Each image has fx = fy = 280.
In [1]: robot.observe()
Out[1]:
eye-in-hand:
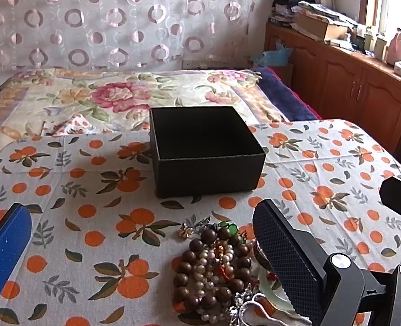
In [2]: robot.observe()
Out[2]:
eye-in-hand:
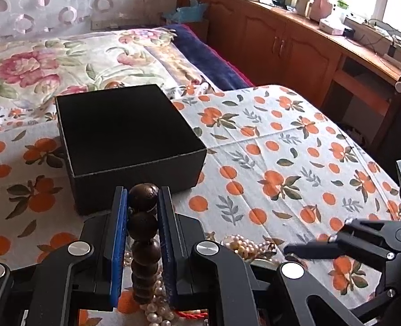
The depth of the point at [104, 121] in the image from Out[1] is 0.987 meters.
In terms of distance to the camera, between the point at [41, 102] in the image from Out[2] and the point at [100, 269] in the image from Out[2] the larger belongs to the point at [41, 102] in the image from Out[2].
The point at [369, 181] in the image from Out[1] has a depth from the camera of 0.387 meters.
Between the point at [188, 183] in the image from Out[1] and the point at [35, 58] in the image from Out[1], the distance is 2.097 meters.
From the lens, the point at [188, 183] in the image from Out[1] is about 0.319 meters away.
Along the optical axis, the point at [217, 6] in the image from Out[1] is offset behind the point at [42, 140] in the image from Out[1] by 1.578 meters.
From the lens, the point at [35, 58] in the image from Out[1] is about 1.777 meters away.
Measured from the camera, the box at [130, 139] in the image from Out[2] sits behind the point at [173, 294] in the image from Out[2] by 0.253 meters.
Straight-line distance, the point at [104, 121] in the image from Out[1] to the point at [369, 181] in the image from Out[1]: 0.891 meters.
